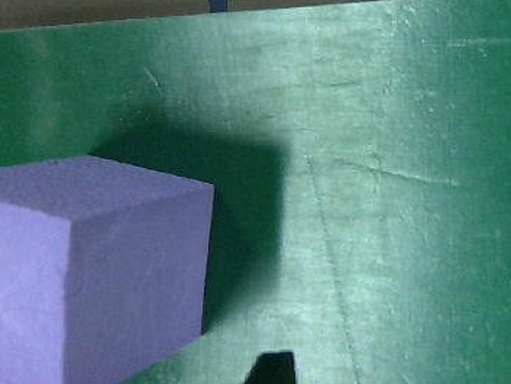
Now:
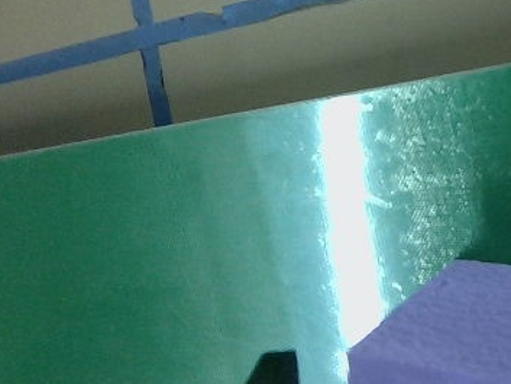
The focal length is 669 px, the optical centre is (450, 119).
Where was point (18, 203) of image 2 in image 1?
[91, 69]
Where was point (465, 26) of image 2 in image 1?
out of view
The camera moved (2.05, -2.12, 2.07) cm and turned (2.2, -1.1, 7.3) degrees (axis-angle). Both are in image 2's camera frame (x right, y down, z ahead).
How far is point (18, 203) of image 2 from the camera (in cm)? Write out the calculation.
In image 1: (91, 69)
Lens distortion: small
Corrected for the turn = (91, 69) rotated by (-2.2, 1.1, -7.3) degrees = (106, 140)
Shift in x = 106 − 18 = 88 px
Pixels from centre = 106 − 450 = -344 px
Depth = (focal length × move right − pixels from centre × move ahead) / shift = (669 × 2.05 − (-344) × 2.07) / 88 = (1371.45 − (-712.08)) / 88 = 2083.53 / 88 = 23.7 cm
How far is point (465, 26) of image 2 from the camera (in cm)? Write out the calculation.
In image 1: out of view, so can't triangulate
Estimated depth ≈ 24.3 cm
